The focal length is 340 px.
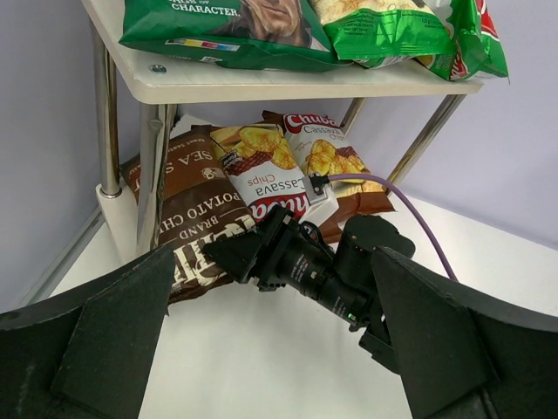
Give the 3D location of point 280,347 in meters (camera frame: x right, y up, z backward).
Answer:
(0.000, -0.199, -0.500)

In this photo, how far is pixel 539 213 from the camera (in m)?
0.868

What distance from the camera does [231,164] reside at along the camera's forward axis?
534 mm

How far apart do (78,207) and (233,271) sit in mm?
314

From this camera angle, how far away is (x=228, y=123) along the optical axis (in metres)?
0.810

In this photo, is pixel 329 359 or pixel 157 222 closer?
pixel 157 222

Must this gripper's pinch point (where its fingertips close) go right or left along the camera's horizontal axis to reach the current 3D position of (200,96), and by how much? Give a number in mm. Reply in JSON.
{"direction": "left", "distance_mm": 58}

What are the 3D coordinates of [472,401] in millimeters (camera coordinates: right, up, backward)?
(45, -44, -79)

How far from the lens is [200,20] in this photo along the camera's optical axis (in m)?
0.227

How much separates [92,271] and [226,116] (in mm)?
462

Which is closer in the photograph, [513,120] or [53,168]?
[53,168]

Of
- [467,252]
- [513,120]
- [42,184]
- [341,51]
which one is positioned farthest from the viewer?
[467,252]

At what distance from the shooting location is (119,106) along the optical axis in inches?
22.03

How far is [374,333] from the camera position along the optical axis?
33.4 centimetres

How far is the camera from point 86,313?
0.270ft

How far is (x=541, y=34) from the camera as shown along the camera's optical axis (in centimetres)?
60.5

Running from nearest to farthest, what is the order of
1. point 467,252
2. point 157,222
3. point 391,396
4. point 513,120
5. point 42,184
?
1. point 157,222
2. point 42,184
3. point 391,396
4. point 513,120
5. point 467,252

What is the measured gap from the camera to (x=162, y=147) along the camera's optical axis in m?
0.287

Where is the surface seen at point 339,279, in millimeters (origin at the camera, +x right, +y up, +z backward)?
(63, -71, -361)

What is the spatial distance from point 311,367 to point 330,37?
42.8 cm

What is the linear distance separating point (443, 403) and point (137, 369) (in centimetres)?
9.4

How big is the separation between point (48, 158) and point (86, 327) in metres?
0.431

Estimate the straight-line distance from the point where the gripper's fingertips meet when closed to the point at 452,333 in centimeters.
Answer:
7.8

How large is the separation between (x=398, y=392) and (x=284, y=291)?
0.227 m

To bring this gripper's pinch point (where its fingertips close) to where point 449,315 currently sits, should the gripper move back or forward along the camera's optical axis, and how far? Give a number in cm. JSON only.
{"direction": "back", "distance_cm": 6.1}

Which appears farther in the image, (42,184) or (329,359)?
(329,359)

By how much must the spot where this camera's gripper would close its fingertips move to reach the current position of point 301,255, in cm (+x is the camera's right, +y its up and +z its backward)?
(2.5, -2.9, -23.4)
